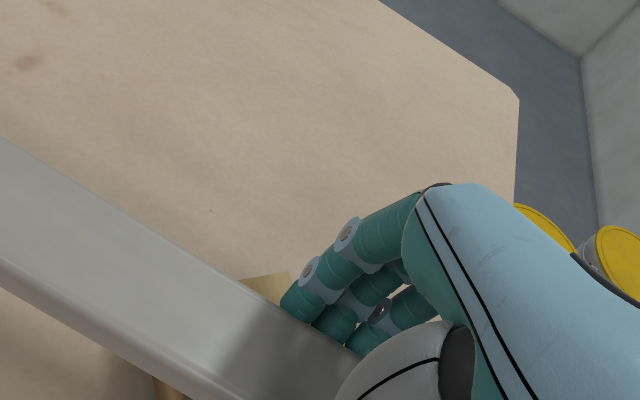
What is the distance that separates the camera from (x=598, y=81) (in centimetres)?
278.9

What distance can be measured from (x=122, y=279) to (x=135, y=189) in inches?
5.76

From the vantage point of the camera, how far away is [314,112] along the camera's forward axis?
426 millimetres

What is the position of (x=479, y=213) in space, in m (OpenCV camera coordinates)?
(0.038, 0.003, 0.118)

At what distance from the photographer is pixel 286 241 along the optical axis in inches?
13.20

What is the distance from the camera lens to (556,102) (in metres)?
2.632

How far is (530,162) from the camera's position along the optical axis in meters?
2.155

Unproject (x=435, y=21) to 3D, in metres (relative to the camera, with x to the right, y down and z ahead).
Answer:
(0.595, -0.920, 2.555)

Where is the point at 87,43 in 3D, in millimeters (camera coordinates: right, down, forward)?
(-169, -113, 359)

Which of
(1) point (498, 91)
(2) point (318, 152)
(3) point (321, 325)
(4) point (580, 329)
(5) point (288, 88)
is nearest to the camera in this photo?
(4) point (580, 329)

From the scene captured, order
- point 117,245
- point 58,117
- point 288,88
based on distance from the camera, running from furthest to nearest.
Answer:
point 288,88 > point 58,117 > point 117,245

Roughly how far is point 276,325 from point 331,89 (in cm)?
30.7

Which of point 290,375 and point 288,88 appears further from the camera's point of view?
point 288,88

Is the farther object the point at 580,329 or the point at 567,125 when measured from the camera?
the point at 567,125

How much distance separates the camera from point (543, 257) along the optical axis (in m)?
0.100

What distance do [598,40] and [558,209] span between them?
1611 millimetres

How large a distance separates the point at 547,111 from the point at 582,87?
0.589 meters

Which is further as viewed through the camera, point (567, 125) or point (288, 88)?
point (567, 125)

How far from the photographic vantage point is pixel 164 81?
37.1cm

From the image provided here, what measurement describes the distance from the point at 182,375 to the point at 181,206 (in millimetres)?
163

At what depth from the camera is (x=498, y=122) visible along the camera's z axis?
55.6cm

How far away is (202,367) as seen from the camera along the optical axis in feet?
0.552

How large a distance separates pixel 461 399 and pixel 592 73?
3.319m
